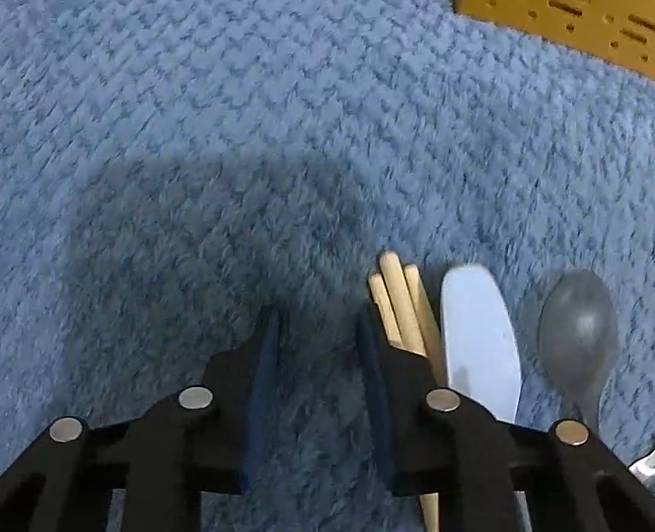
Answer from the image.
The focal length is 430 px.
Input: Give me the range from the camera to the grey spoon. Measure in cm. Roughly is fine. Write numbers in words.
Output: twelve centimetres
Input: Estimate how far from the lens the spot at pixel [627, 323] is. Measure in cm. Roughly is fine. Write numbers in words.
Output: thirteen centimetres
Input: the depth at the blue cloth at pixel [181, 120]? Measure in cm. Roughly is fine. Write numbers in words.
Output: fifteen centimetres
